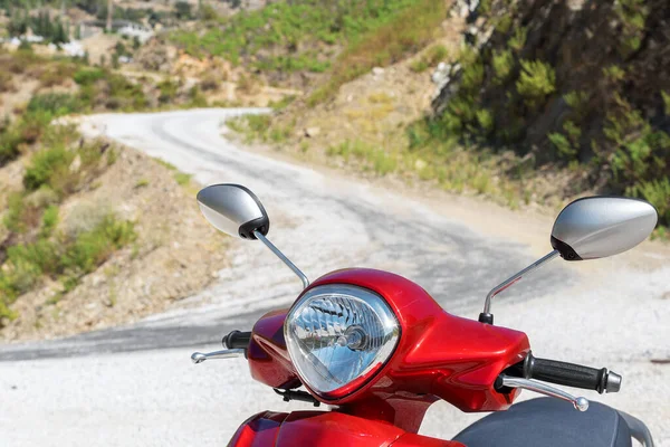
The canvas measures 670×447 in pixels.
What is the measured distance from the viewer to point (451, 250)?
31.0 ft

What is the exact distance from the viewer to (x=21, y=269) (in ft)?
37.8

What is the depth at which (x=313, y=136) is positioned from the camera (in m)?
19.3

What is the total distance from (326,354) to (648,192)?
34.3ft

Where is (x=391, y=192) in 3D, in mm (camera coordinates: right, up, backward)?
(1058, 576, -13852)

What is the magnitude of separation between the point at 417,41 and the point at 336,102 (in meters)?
3.40

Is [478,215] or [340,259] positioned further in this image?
[478,215]

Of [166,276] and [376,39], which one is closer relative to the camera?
[166,276]

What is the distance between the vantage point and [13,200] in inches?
661

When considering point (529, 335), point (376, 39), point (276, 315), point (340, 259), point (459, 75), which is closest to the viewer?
point (276, 315)

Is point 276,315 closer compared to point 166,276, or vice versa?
point 276,315

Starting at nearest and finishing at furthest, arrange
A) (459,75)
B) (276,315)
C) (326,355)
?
(326,355), (276,315), (459,75)

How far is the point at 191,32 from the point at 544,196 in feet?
141

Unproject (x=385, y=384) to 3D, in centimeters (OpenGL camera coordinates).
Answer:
(11, -34, -155)

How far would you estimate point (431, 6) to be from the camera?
2408cm

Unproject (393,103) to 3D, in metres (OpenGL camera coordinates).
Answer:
(1.57, 3.21, -19.77)

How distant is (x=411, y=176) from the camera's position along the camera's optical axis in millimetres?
15055

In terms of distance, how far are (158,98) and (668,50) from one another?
104ft

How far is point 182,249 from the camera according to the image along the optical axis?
1036 centimetres

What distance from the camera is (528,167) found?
13.9m

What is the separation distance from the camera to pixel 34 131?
74.7ft

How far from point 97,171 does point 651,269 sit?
13.6 meters

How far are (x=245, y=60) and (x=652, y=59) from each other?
122 ft
